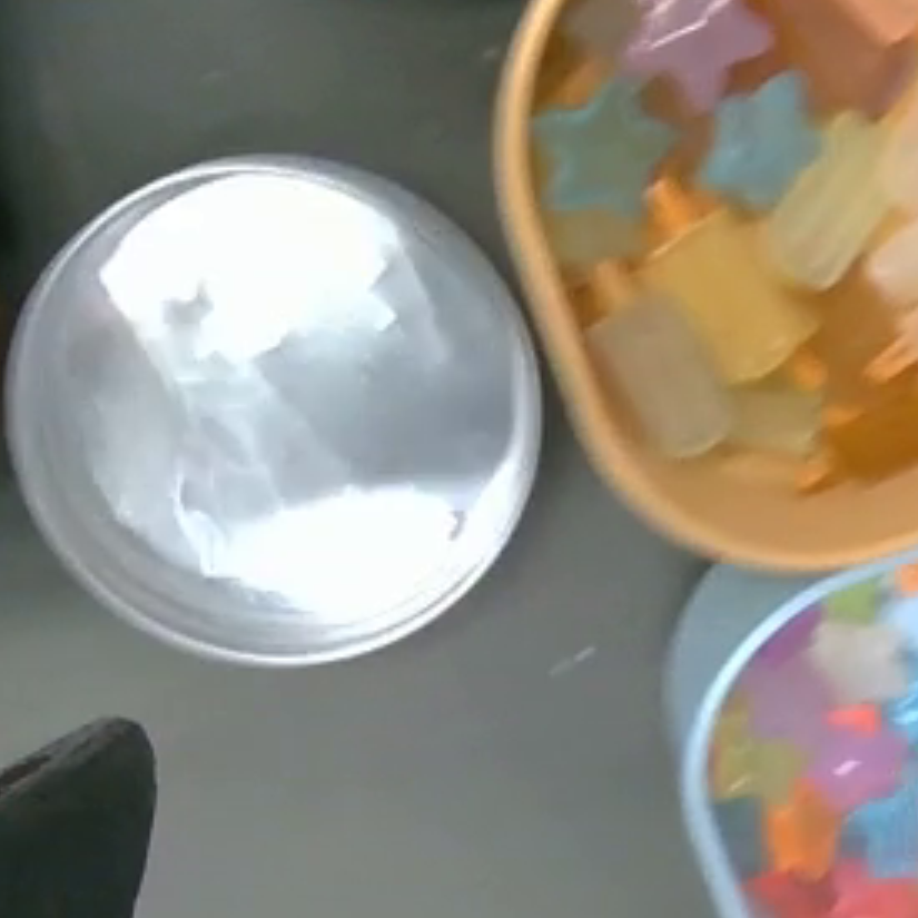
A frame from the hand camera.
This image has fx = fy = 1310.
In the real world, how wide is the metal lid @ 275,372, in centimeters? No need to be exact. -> 9 centimeters
